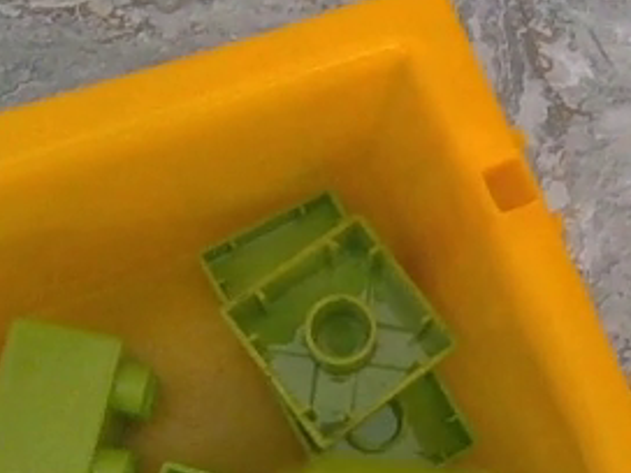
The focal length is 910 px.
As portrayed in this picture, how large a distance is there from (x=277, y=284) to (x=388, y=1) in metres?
0.057

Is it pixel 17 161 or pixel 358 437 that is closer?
pixel 17 161

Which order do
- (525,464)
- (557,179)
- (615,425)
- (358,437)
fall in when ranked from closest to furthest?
(615,425)
(525,464)
(358,437)
(557,179)

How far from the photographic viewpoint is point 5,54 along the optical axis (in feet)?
0.712

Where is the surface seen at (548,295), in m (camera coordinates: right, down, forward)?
(0.034, 0.009, 0.132)

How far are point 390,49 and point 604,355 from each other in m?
0.056

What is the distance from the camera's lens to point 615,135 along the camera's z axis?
0.730 feet

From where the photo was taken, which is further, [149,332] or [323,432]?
[149,332]

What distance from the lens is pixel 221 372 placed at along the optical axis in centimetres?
19.8

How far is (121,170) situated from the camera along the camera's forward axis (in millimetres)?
138

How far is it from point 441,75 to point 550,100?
94 mm

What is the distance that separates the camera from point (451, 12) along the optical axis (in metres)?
0.141

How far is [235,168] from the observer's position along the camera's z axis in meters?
0.155

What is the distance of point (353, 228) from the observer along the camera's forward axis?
174mm

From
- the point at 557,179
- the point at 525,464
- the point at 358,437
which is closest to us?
the point at 525,464

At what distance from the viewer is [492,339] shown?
151 mm

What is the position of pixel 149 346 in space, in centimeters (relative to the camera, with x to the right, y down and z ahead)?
(-3.4, 2.3, 19.7)

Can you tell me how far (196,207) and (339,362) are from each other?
37 mm

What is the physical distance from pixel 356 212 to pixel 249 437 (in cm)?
5.3

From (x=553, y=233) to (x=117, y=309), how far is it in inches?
3.79

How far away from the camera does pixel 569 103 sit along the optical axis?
0.224 meters

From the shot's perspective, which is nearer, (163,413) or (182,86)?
(182,86)

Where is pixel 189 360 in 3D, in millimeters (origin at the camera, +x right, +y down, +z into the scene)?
(-26, 26, 197)
